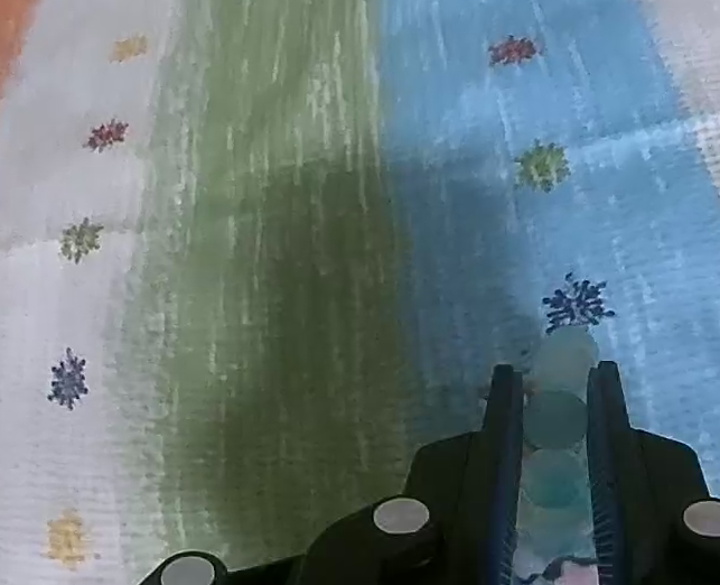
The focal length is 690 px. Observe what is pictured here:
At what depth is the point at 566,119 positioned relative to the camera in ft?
0.794

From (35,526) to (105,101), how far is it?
0.629 ft

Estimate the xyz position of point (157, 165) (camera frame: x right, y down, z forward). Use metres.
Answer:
(-0.088, -0.051, 0.281)

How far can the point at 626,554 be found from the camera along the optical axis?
0.070 m

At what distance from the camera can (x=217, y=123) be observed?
11.21 inches

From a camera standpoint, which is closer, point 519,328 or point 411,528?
point 411,528

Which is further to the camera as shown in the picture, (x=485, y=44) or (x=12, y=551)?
(x=485, y=44)

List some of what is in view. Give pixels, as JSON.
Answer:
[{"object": "pale blue bead bracelet", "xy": [559, 429]}]

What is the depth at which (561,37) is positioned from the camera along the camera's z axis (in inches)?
10.23

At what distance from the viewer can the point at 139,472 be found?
0.221 m

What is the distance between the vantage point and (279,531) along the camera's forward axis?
0.201m

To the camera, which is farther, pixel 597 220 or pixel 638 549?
pixel 597 220

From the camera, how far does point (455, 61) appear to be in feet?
0.882

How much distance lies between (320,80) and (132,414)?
0.504 ft

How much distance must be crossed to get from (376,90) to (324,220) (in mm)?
62

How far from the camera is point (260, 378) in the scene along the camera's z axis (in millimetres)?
227

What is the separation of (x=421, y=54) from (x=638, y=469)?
22.8 cm

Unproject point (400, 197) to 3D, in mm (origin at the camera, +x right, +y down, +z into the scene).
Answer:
(14, -34, 246)
